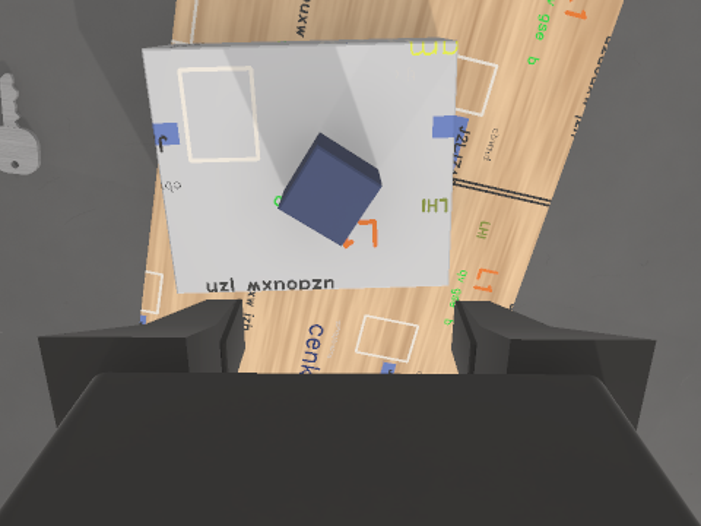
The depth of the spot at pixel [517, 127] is 31.5 centimetres.
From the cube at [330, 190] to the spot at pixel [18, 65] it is 18.3 centimetres.
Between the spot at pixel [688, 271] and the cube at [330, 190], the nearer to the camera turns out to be the cube at [330, 190].
